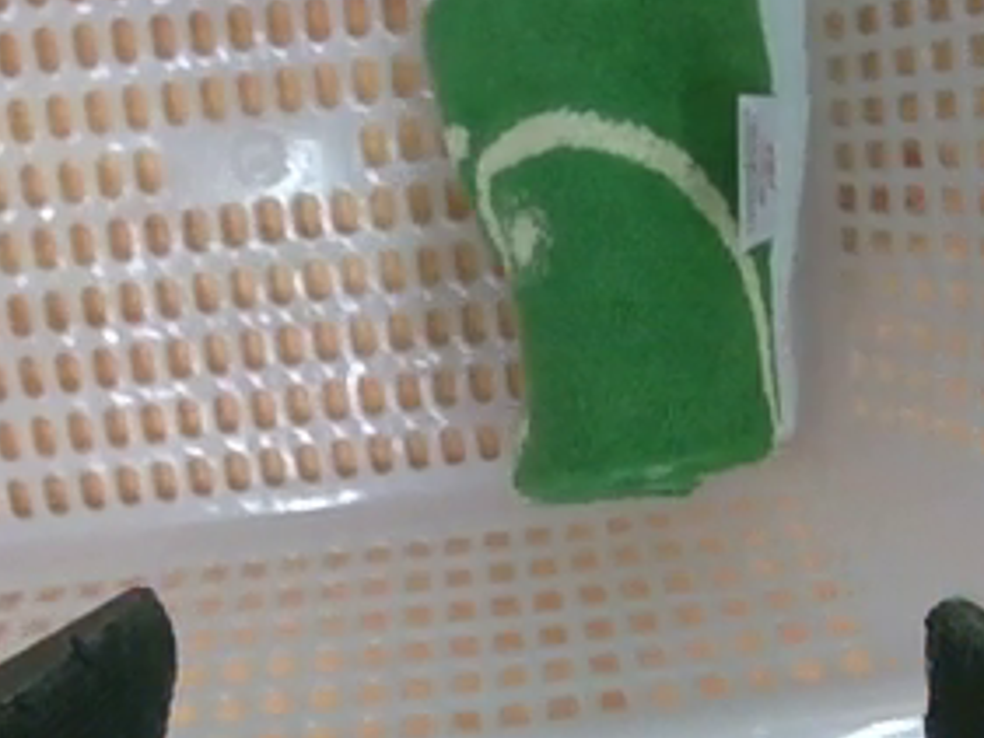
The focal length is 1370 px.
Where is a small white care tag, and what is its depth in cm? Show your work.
Position in the image: (761, 117)
Opposite edges: (761, 99), (761, 246)
Size in the image = 246 − 99 = 147 px
Actual size ≈ 3.0 cm
Depth = focal length × actual size ÷ size in the image = 1370 × 3.0 ÷ 147 = 28.0 cm
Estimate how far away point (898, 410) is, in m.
0.317
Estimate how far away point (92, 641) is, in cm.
12.6
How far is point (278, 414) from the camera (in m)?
0.361
